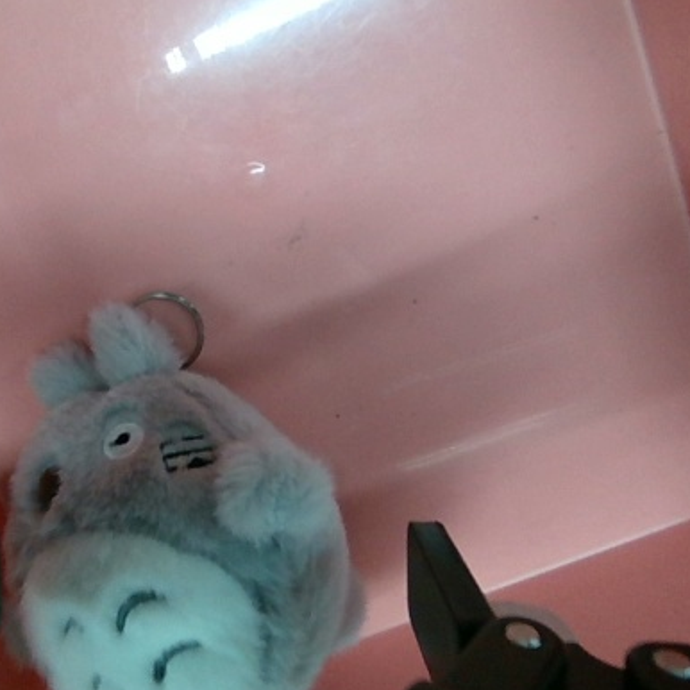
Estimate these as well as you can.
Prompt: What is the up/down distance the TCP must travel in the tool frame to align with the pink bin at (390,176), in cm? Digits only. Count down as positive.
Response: -8.6

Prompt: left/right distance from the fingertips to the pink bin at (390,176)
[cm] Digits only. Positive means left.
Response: -5.0

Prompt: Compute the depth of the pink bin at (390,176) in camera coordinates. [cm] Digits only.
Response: 19.0

